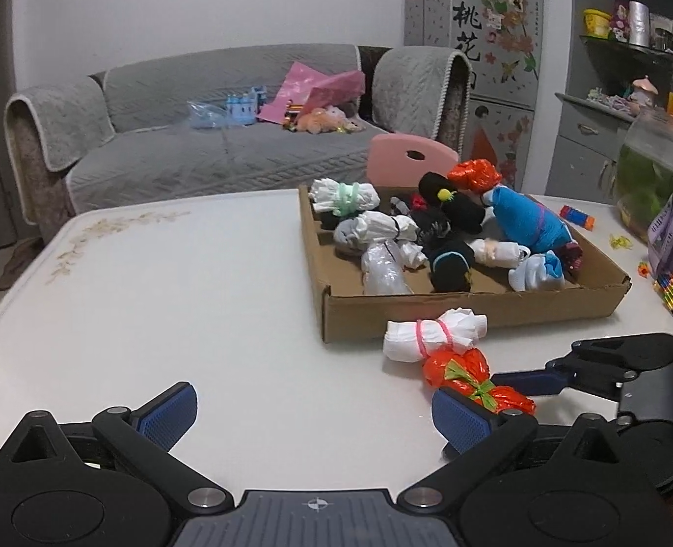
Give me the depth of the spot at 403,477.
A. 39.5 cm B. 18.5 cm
B.
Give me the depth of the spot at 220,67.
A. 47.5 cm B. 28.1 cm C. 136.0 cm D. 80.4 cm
C.
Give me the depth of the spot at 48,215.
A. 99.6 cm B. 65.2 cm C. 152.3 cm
A.
